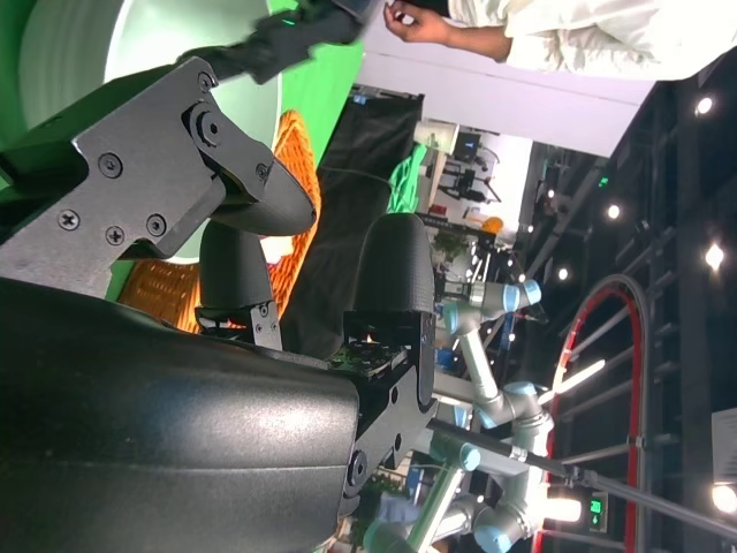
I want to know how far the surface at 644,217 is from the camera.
4.474 m
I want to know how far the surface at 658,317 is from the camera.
4.056 m
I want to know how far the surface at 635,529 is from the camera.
3.754 m
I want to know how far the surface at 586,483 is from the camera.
0.848 m
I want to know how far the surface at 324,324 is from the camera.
0.999 m
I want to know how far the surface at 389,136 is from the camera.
1.188 m
